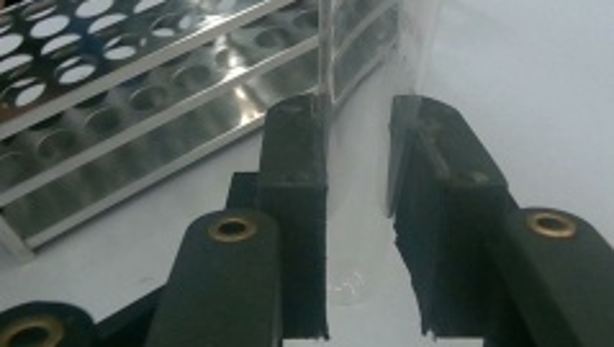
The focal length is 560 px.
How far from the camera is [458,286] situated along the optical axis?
8.3 centimetres

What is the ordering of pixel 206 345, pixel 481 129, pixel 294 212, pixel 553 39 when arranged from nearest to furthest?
pixel 206 345
pixel 294 212
pixel 481 129
pixel 553 39

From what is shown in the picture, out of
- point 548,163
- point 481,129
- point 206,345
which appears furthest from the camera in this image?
point 481,129

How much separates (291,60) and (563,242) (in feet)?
0.76

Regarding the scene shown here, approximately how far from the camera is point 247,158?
28.9cm

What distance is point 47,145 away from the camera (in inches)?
10.13

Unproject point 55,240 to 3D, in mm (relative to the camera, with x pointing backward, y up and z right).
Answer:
(-274, -32, -122)

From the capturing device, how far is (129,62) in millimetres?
237

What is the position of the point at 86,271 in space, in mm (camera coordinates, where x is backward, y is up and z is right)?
(-257, -44, -101)

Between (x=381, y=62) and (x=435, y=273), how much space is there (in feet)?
0.10

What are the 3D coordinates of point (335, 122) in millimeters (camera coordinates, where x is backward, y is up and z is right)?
(-83, 8, 4)

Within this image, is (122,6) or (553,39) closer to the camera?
(122,6)

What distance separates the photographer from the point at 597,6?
32.8 cm

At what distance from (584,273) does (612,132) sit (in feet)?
0.74

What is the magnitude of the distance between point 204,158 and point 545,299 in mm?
248

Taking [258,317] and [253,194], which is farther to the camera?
[253,194]

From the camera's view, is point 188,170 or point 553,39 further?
point 553,39

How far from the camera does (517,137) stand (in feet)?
0.88

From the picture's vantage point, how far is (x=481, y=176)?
0.257 feet

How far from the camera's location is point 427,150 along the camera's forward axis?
0.08m

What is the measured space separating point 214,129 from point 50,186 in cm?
8.2

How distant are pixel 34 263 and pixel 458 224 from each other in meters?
0.24

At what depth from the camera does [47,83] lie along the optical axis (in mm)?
236
